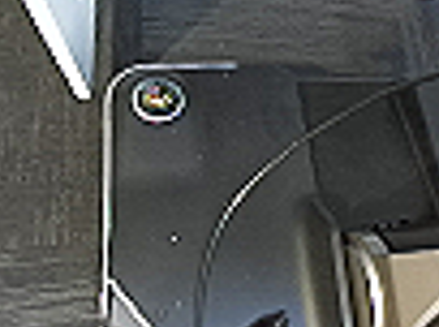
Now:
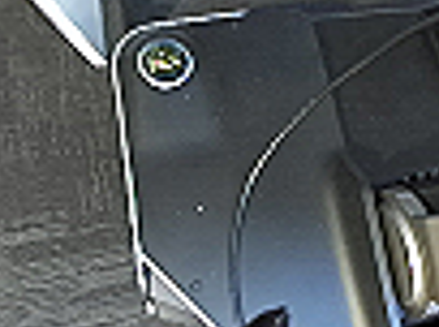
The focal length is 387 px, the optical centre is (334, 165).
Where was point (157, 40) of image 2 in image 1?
[153, 79]
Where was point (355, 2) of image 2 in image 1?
[330, 68]
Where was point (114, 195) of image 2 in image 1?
[71, 228]
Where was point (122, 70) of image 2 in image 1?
[117, 102]
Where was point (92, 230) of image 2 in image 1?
[40, 263]
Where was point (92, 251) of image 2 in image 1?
[37, 286]
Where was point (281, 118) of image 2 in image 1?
[260, 160]
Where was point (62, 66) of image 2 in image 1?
[41, 96]
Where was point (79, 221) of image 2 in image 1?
[28, 253]
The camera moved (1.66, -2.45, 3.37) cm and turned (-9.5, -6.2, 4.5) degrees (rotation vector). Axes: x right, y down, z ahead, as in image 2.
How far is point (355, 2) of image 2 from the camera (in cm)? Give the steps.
Same point in image 1: (330, 68)
Lens distortion: small
Without the rotation = (330, 68) rotated by (9.5, 6.2, -4.5) degrees = (362, -5)
Parallax in x = 362 − 355 = 7 px, too small to triangulate
Estimated depth ≈ 78.1 cm
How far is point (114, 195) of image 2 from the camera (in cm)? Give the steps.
Same point in image 1: (71, 228)
Lens distortion: small
Without the rotation = (71, 228) rotated by (9.5, 6.2, -4.5) degrees = (135, 179)
Parallax in x = 135 − 114 = 21 px
Pixels from centre = 135 − 334 = -199 px
Depth = (focal length × move right − pixels from centre × move ahead) / parallax = (387 × 1.66 − (-199) × 3.37) / 21 = (642.42 − (-670.63)) / 21 = 1313.05 / 21 = 62.5 cm
